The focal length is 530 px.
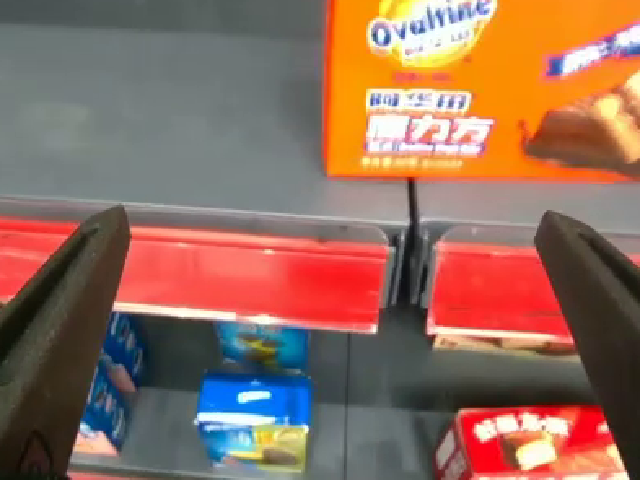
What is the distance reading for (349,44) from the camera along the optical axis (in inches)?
7.49

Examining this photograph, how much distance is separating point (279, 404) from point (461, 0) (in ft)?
1.245

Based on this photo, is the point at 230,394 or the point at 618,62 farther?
the point at 230,394

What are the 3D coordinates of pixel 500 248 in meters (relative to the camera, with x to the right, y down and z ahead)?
(0.072, 0.003, 0.219)

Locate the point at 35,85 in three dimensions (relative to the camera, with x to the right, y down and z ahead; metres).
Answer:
(-0.154, -0.084, 0.280)

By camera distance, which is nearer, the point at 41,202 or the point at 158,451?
the point at 41,202

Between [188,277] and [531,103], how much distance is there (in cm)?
15.6

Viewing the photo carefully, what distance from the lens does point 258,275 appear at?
22.7 cm

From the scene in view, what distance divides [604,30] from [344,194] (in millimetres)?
113

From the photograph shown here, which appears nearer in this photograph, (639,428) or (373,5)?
(639,428)

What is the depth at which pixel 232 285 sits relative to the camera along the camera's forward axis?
0.230 meters

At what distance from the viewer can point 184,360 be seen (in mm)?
628

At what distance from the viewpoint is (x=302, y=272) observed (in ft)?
0.737

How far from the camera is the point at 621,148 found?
22.6cm

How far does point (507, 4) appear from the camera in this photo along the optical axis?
0.178 m

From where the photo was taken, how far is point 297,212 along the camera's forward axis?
228 millimetres

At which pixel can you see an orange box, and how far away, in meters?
[564,62], 0.195 meters

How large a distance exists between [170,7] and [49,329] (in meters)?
0.301
